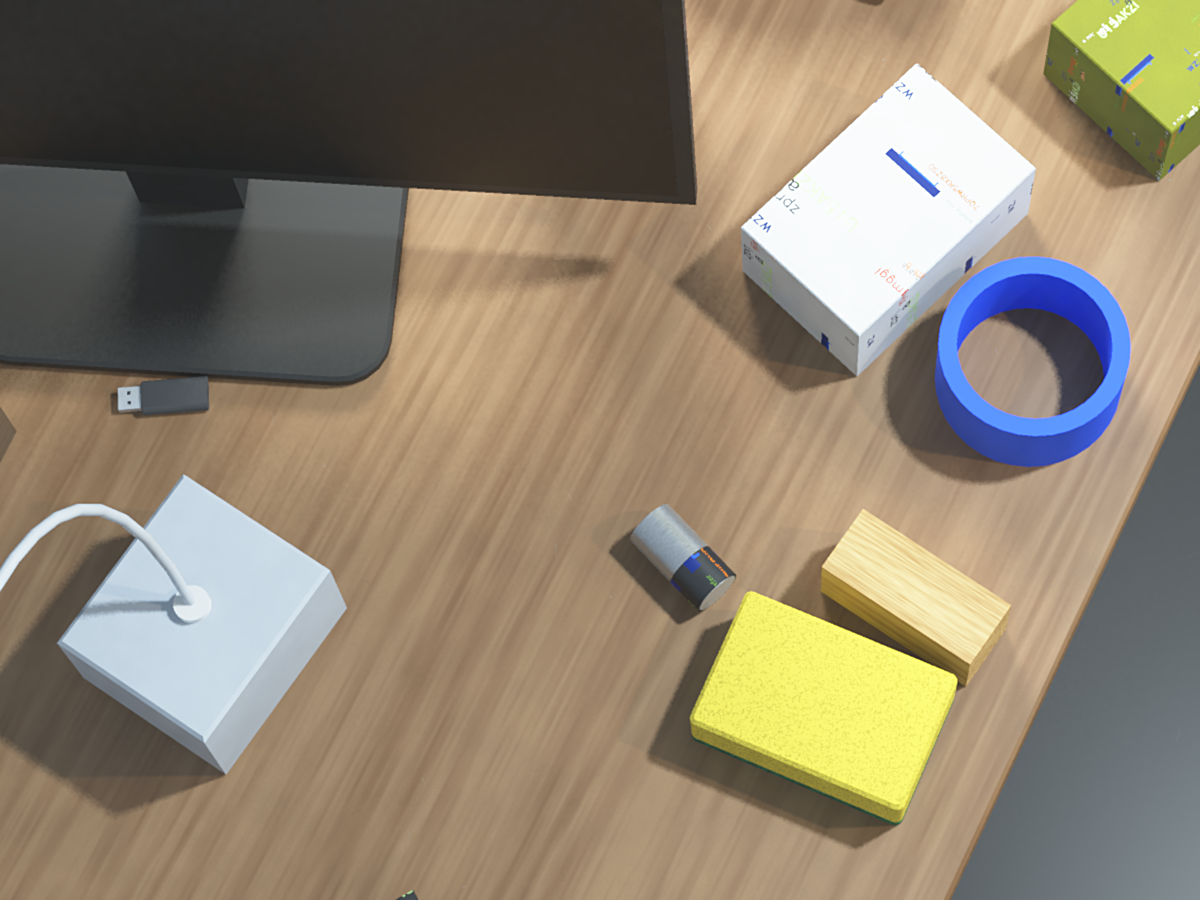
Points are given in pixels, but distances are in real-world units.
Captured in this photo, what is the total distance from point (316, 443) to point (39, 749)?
0.206 meters

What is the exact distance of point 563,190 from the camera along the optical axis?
66.25 inches

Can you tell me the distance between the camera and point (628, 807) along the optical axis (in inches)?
65.61

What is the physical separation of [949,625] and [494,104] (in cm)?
33.0

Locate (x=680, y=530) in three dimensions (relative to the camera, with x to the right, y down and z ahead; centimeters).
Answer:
(4.0, 4.0, 168.4)

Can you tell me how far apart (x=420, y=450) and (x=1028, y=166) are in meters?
0.335

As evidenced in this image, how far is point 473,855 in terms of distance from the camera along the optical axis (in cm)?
166.3

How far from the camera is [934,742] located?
165.6 cm

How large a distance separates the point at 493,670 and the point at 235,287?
24.2 cm

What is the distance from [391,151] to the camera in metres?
1.653

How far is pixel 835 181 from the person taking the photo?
1701 mm

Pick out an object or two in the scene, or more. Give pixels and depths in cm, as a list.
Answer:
- box (886,219): 169.3 cm
- sponge (823,708): 163.8 cm

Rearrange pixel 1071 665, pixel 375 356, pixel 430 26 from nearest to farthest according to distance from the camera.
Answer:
pixel 430 26
pixel 375 356
pixel 1071 665

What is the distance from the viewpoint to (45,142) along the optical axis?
1.680 metres

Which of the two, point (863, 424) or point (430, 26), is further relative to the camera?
point (863, 424)

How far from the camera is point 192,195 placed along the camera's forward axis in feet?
5.762

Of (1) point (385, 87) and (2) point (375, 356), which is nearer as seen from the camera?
(1) point (385, 87)

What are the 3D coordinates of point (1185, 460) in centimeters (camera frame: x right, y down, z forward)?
(45.3, 0.8, 265.5)
